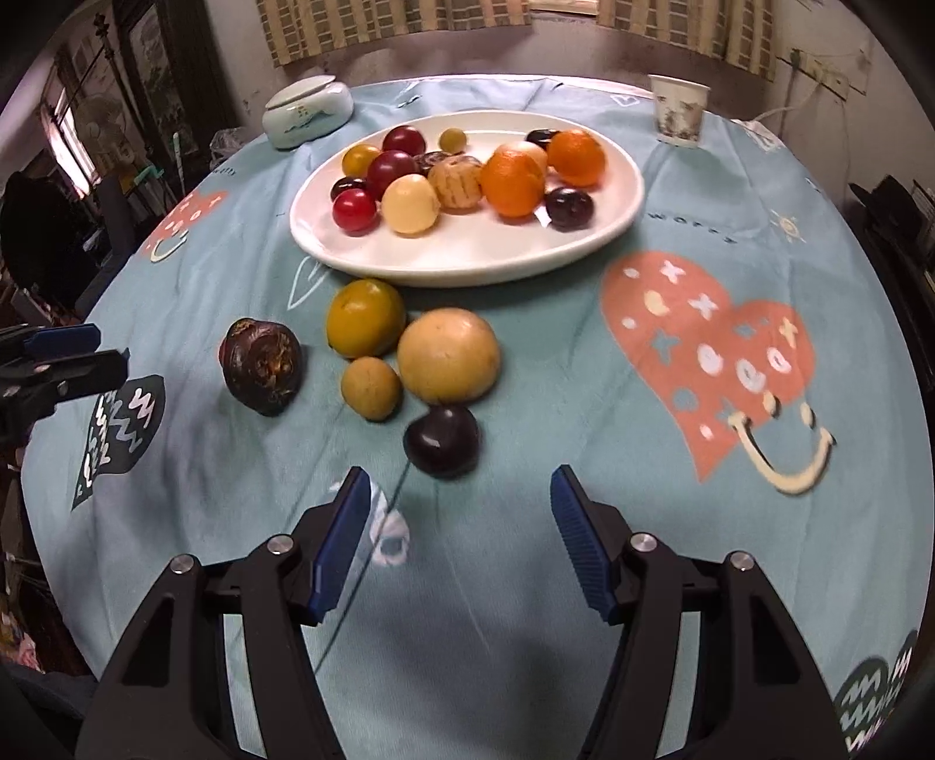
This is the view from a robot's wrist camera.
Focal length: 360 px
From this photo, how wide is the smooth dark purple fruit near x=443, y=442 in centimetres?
Approximately 3.1 cm.
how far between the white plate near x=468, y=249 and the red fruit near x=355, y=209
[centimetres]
Roughly 8.3 cm.
